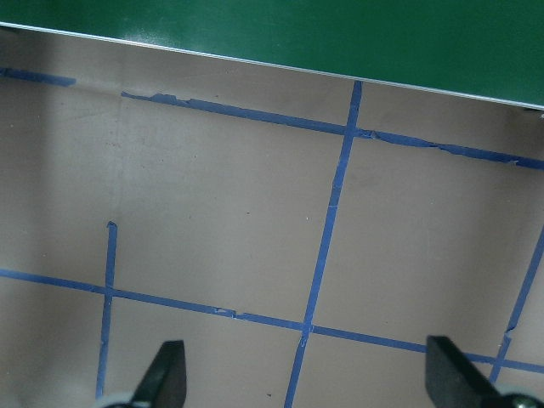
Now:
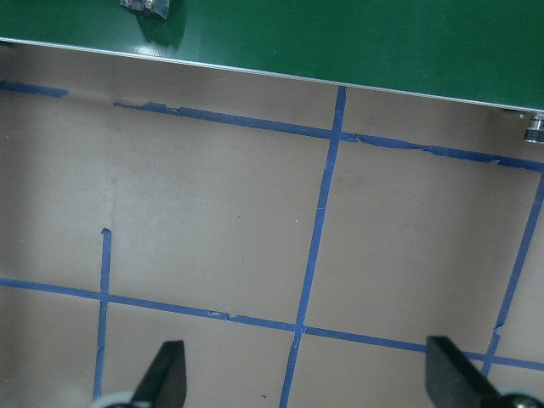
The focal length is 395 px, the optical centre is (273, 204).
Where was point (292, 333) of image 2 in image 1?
[300, 332]
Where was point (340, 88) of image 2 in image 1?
[356, 83]
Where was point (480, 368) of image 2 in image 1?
[488, 371]
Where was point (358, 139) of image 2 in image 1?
[373, 136]
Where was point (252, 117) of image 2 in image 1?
[264, 111]
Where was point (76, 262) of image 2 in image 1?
[81, 255]
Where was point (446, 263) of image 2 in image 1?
[459, 264]
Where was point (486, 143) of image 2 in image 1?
[505, 142]
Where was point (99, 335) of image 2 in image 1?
[103, 329]
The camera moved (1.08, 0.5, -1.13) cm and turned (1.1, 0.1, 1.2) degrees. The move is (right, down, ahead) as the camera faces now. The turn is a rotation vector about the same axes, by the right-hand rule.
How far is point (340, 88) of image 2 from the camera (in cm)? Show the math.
Match in image 1: (356, 83)
Lens distortion: small
With the camera's turn undone = (356, 83) rotated by (-1.1, -0.1, -1.2) degrees = (352, 90)
Shift in x = 352 - 340 = 12 px
Pixels from centre = 352 - 273 = 79 px
Depth = (focal length * move right - pixels from centre * move ahead) / shift = (395 * 1.08 - 79 * (-1.13)) / 12 = (426.6 - (-89.27)) / 12 = 515.87 / 12 = 43.0 cm
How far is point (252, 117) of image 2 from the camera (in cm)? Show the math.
Match in image 1: (264, 111)
Lens distortion: small
With the camera's turn undone = (264, 111) rotated by (-1.1, -0.1, -1.2) degrees = (261, 119)
Shift in x = 261 - 252 = 9 px, too small to triangulate
Estimated depth ≈ 43.6 cm
